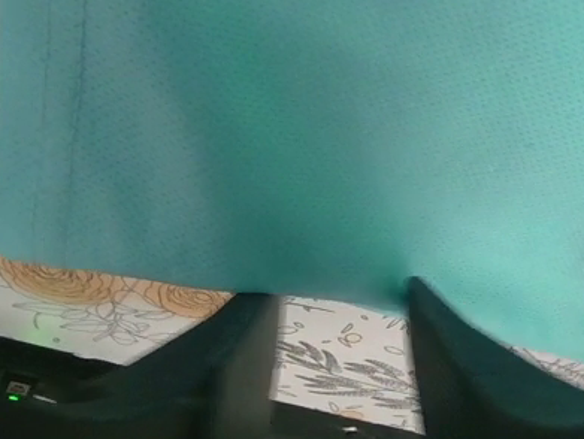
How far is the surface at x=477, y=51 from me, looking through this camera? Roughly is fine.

I'd estimate 4 inches.

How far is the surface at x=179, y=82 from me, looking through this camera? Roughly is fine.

I'd estimate 4 inches.

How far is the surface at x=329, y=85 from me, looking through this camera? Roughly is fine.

I'd estimate 5 inches.

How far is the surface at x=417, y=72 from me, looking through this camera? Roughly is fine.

I'd estimate 4 inches.

